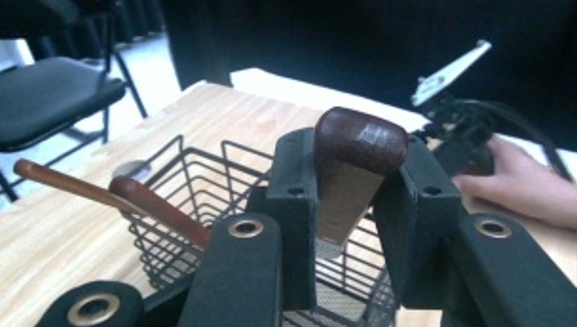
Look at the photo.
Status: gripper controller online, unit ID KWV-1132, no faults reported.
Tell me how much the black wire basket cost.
I can't tell what the basket cost from the photo.
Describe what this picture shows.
A black gripper holds an object with a dark brown end over a black wire basket containing brown-handled items on a light wooden table, with a black chair on the left and a person's hand by a dark device on the right.
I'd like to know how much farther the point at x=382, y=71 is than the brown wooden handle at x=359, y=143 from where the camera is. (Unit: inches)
About 51.2 inches.
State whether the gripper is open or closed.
The gripper is closed on an object held between its jaws.
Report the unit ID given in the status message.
The unit ID is KWV-1132.
